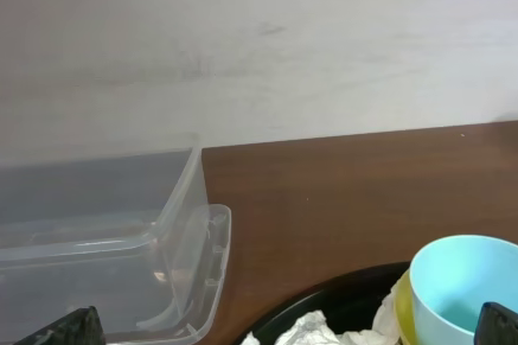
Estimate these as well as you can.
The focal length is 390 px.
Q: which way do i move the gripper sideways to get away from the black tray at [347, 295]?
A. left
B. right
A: A.
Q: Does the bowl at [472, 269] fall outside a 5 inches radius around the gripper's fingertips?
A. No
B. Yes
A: B.
